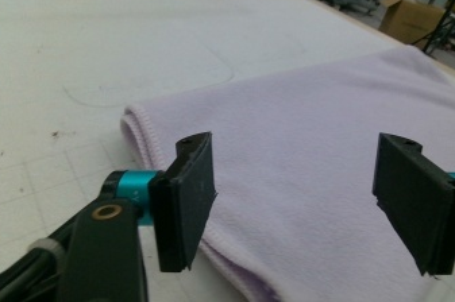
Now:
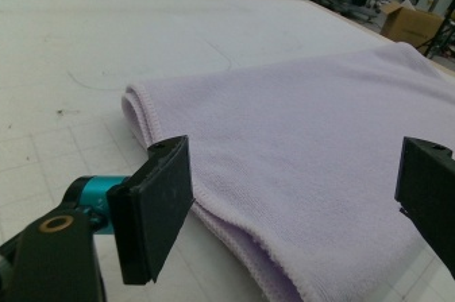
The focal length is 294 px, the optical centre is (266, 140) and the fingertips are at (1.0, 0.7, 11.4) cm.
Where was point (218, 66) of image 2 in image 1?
[220, 76]
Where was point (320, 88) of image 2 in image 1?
[327, 98]
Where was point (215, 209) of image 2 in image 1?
[223, 248]
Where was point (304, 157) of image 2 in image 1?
[313, 177]
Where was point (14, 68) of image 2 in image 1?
[5, 84]
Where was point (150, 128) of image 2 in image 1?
[151, 155]
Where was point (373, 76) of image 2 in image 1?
[380, 83]
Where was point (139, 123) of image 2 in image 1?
[140, 149]
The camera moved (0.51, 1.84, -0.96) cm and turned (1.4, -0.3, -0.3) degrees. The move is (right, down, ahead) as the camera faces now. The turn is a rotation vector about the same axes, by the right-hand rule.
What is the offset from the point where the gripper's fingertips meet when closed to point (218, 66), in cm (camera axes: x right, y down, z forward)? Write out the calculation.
Same point in image 1: (220, 76)
Lens distortion: small
Corrected for the turn = (220, 76) rotated by (-1.4, 0.3, 0.3) degrees = (222, 83)
Disparity in y = 83 - 66 = 17 px
Pixels from centre = 83 - 140 = -57 px
Depth = (focal length · move down - pixels from centre · move ahead) / disparity = (294 · 1.84 - (-57) · (-0.96)) / 17 = (540.96 - 54.72) / 17 = 486.24 / 17 = 28.6 cm
Right of the camera = (x - centre x) · depth / focal length = (218 - 266) · 28.6 / 294 = -4.7 cm
Down from the camera = (y - centre y) · depth / focal length = (66 - 140) · 28.6 / 294 = -7.2 cm
Offset = (right, down, depth) - fingertips = (-4.7, -7.2, 28.6) - (1.0, 0.7, 11.4) = (-5.7, -7.9, 17.2) cm
If I closed now, would that point be between the fingertips? no
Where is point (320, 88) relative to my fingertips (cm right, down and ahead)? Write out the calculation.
Same point in image 1: (327, 98)
Lens distortion: small
Corrected for the turn = (327, 98) rotated by (-1.4, 0.3, 0.3) degrees = (329, 106)
Disparity in y = 106 - 88 = 18 px
Pixels from centre = 106 - 140 = -34 px
Depth = (focal length · move down - pixels from centre · move ahead) / disparity = (294 · 1.84 - (-34) · (-0.96)) / 18 = (540.96 - 32.64) / 18 = 508.32 / 18 = 28.2 cm
Right of the camera = (x - centre x) · depth / focal length = (320 - 266) · 28.2 / 294 = 5.2 cm
Down from the camera = (y - centre y) · depth / focal length = (88 - 140) · 28.2 / 294 = -5.0 cm
Offset = (right, down, depth) - fingertips = (5.2, -5.0, 28.2) - (1.0, 0.7, 11.4) = (4.2, -5.7, 16.8) cm
If I closed now, would that point be between the fingertips? no
